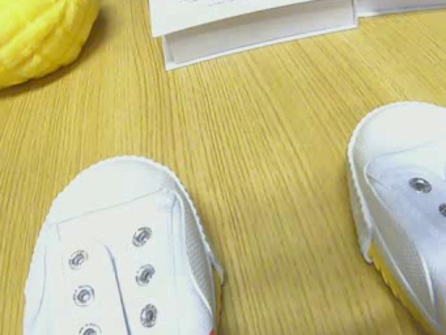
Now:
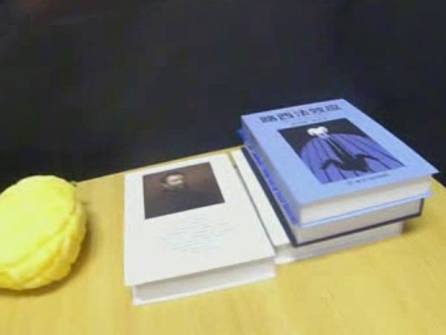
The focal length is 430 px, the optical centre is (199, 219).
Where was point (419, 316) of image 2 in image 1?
out of view
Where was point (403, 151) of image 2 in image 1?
out of view
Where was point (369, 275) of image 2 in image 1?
out of view
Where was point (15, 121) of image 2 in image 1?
out of view
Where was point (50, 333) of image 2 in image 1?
[53, 125]
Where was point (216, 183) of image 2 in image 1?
out of view
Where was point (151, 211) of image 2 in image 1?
out of view
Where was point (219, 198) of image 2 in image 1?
out of view
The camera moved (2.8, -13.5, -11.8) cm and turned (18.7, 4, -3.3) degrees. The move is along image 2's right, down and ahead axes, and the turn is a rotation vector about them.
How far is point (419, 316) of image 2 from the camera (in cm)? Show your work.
In image 1: out of view, so can't triangulate
Depth ≈ 37.3 cm
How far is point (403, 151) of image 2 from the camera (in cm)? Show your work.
In image 1: out of view, so can't triangulate
Depth ≈ 46.3 cm
